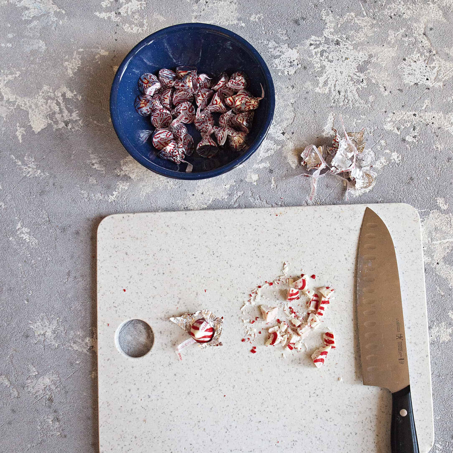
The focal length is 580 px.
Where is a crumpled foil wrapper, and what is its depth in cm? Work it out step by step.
Pixel: (207, 318)
Opposite edges: (169, 317), (220, 333)
Apparent size = √((220 − 169)² + (333 − 317)²) = 53 px
Real size ≈ 5.1 cm
Distance from the camera = focal length × real size / apparent size = 580 × 5.1 / 53 = 55.8 cm
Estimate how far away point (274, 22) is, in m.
0.583
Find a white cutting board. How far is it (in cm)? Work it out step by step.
Pixel: (231, 374)
Opposite edges: (100, 343), (426, 337)
Apparent size = √((426 − 100)² + (343 − 337)²) = 326 px
Real size ≈ 31.7 cm
Distance from the camera = focal length × real size / apparent size = 580 × 31.7 / 326 = 56.4 cm
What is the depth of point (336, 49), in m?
0.582
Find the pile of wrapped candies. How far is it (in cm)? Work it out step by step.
Pixel: (182, 111)
Opposite edges: (135, 106), (253, 115)
Apparent size = √((253 − 135)² + (115 − 106)²) = 118 px
Real size ≈ 11.3 cm
Distance from the camera = focal length × real size / apparent size = 580 × 11.3 / 118 = 55.5 cm
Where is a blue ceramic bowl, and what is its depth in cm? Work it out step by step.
Pixel: (209, 61)
Opposite edges: (119, 138), (254, 48)
Apparent size = √((254 − 119)² + (138 − 48)²) = 162 px
Real size ≈ 15.4 cm
Distance from the camera = focal length × real size / apparent size = 580 × 15.4 / 162 = 55.1 cm
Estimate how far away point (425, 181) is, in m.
0.579
